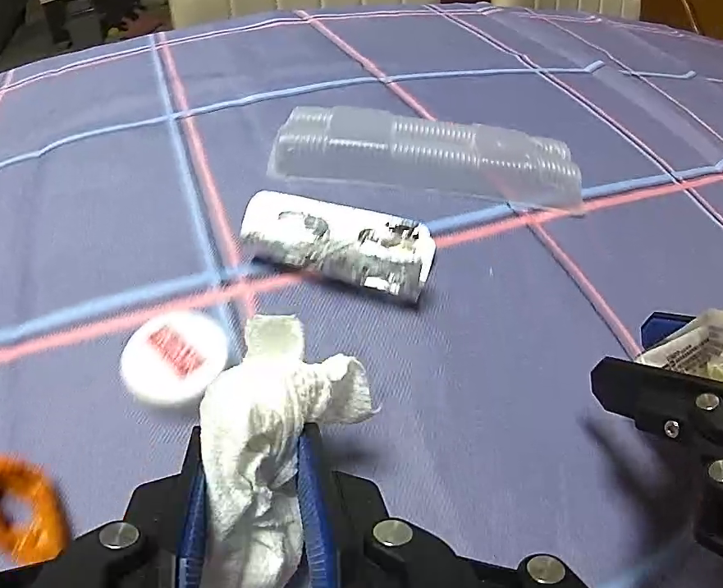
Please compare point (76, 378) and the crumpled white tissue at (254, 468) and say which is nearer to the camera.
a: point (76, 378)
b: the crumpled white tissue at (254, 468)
b
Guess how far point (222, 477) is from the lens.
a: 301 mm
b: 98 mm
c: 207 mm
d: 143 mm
b
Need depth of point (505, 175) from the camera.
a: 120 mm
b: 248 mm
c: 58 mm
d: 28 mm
b
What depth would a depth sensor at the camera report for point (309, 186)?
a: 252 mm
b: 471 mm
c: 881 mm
a
